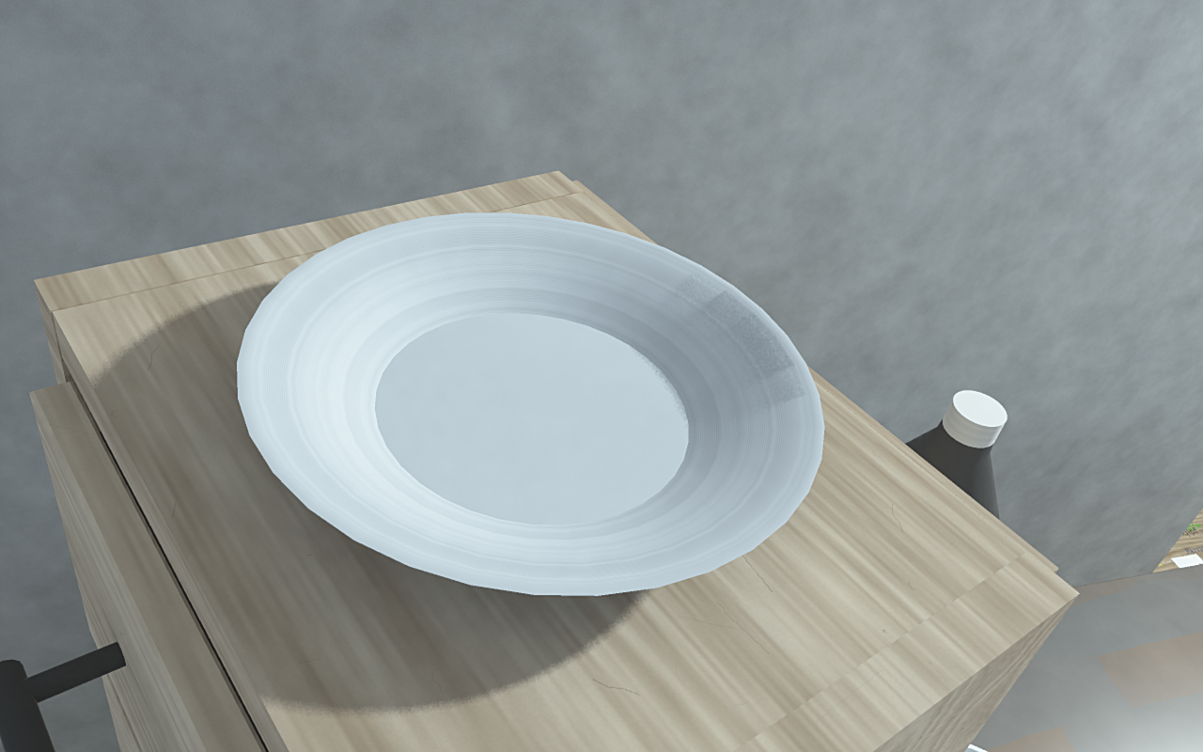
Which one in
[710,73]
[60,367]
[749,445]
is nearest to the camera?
[749,445]

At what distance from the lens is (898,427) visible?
112.4cm

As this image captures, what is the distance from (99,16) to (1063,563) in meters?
1.39

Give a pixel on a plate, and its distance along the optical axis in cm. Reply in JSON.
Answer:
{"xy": [530, 403], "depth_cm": 29.7}

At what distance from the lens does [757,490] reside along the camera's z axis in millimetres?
266

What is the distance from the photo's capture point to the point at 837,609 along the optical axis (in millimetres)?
260

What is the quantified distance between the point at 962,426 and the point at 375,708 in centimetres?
41.4

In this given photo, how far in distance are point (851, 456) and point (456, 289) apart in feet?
0.45

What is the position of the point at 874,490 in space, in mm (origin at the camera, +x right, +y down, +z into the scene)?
(81, 34, 298)

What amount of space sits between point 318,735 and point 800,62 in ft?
2.25

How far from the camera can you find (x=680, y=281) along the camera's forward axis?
1.104ft

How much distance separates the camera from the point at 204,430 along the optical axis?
272 millimetres

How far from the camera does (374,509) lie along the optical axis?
0.24 metres

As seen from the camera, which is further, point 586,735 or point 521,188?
point 521,188

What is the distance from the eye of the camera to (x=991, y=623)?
0.26 m

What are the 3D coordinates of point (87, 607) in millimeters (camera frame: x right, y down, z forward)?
(-180, 81, 352)

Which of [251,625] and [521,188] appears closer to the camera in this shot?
[251,625]

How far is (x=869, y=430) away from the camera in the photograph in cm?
31.9
